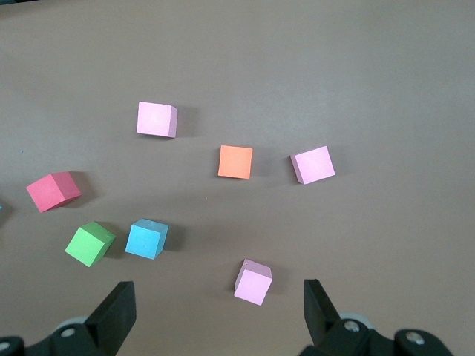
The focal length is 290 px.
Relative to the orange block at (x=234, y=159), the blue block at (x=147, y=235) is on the left in the image.
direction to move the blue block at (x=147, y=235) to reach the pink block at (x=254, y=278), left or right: right
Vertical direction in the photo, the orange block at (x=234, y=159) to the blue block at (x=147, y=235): down.
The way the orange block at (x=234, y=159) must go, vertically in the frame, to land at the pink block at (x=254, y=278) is down.
